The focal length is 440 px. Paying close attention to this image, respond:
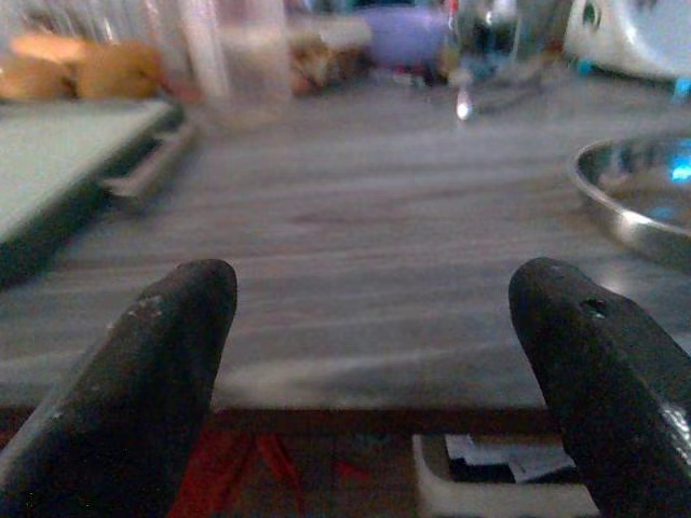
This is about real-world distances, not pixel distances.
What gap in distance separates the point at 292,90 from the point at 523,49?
0.33 meters

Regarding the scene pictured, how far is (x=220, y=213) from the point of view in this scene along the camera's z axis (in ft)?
0.80

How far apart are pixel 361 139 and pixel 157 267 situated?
191 mm

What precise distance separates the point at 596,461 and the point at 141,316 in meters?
0.07

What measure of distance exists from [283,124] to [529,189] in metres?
0.21

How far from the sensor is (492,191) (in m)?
0.25

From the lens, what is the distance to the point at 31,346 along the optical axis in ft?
0.53

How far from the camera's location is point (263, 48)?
36.0cm

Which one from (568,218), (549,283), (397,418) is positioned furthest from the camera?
(568,218)

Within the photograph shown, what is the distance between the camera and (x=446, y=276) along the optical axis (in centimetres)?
18.8

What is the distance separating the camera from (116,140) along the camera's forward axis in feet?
0.96

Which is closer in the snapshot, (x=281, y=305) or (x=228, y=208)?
(x=281, y=305)

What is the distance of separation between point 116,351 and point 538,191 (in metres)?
0.24

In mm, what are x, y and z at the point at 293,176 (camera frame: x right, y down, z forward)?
(-34, -52, 283)

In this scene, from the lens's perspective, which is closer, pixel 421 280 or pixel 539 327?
pixel 539 327

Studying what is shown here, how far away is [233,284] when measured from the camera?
0.10m

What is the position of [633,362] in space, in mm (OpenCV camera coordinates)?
(40, 15, 60)

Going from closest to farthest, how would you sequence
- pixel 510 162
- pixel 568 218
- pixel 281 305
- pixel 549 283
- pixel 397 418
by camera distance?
pixel 549 283 → pixel 397 418 → pixel 281 305 → pixel 568 218 → pixel 510 162

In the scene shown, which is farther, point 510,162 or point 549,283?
point 510,162

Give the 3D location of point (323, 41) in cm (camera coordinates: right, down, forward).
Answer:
(-2.3, -21.0, 42.7)

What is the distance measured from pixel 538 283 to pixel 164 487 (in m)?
0.08

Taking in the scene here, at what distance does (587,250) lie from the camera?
0.20 metres

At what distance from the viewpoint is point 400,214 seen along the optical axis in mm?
235
